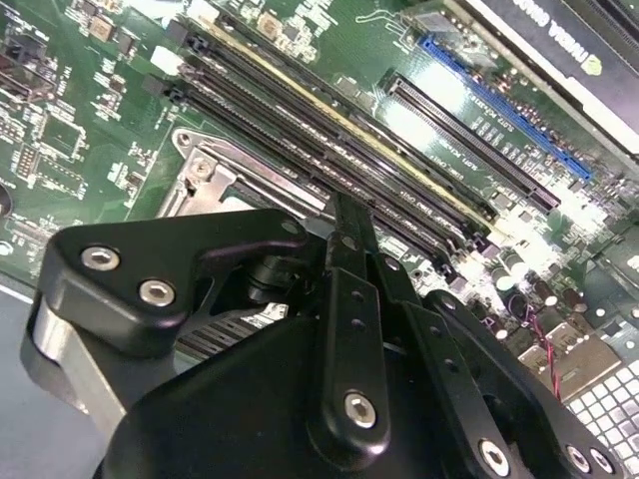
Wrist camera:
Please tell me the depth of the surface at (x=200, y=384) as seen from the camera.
0.064 m

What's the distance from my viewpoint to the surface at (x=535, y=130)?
0.158 m

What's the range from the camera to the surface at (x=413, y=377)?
0.087 m

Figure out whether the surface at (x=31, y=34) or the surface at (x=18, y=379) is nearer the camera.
the surface at (x=31, y=34)

